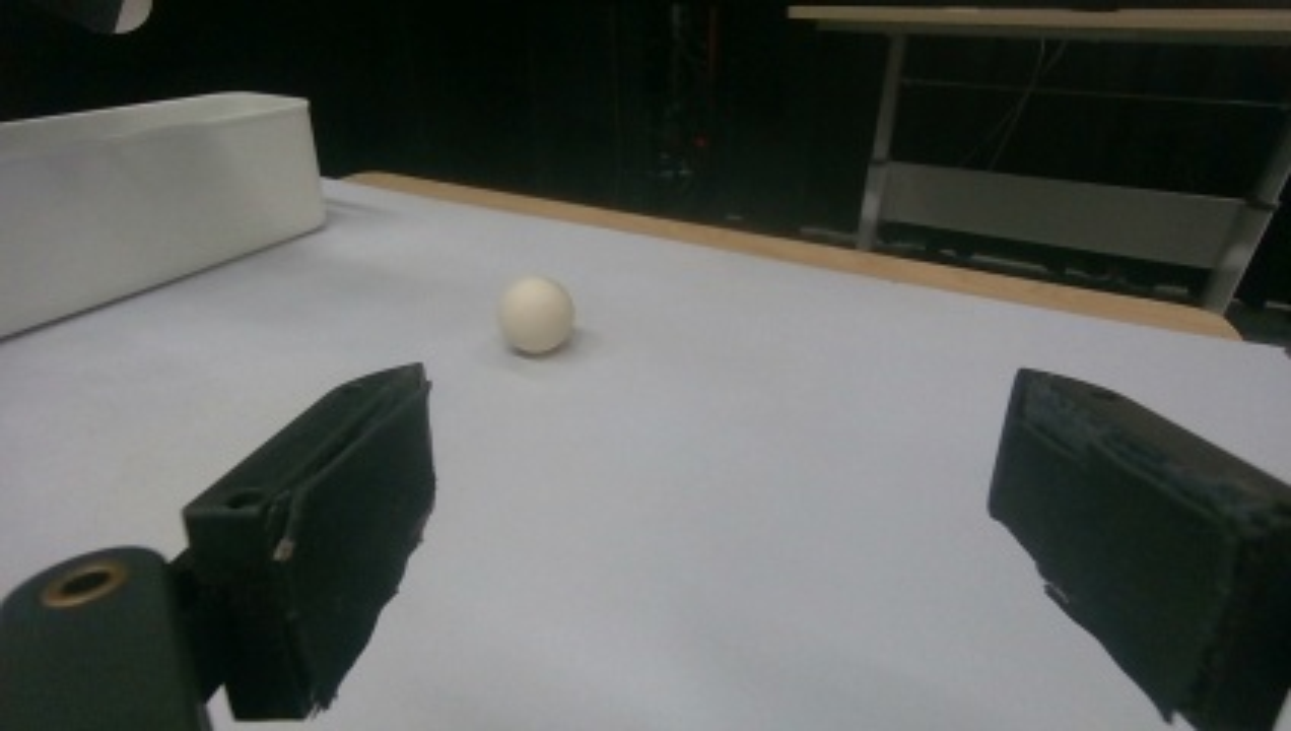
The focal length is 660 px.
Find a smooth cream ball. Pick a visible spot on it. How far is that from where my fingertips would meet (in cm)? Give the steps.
Where the fingertips would meet: at (695, 416), depth ≈ 11.2 cm
Smooth cream ball: at (534, 312), depth ≈ 32.6 cm
Forward = object depth - fingertip depth = 32.6 - 11.2 = 21.4 cm
Right of the fingertips ≈ -6.2 cm
Down from the fingertips ≈ -3.6 cm
Distance = √(forward² + right² + down²) = √(21.4² + (-6.2)² + (-3.6)²) = 22.6 cm
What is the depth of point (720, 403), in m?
0.31
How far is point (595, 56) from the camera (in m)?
2.00
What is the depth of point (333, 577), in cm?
7.0
